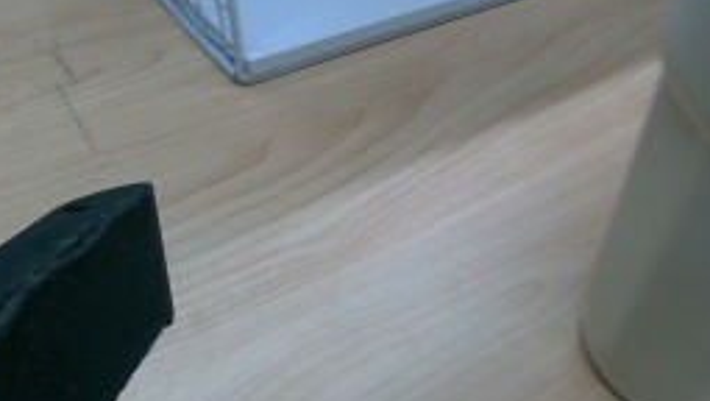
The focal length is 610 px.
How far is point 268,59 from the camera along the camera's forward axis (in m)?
0.32

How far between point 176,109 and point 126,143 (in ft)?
0.10

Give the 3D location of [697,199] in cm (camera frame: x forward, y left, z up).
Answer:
(13.6, -8.2, 0.0)

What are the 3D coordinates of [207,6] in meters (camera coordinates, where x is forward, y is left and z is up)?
(0.349, 0.081, 0.107)

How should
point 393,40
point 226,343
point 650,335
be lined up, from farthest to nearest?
point 393,40, point 226,343, point 650,335

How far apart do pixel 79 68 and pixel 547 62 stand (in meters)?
0.25

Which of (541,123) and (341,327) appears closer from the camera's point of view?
(341,327)

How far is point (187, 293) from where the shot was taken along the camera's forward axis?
0.754ft

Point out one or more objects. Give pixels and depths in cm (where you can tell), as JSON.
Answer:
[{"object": "wire rack", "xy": [391, 1]}, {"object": "lidded cup", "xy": [697, 246], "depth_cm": 14.1}]

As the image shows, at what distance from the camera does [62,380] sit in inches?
2.66

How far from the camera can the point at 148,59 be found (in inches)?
13.28

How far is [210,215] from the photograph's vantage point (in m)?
0.26

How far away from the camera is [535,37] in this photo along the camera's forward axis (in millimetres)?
364

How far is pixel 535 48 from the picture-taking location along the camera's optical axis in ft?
1.16

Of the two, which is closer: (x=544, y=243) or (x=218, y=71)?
(x=544, y=243)

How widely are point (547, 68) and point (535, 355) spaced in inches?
7.53

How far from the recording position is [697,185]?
0.13 m

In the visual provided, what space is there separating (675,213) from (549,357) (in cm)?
8.3
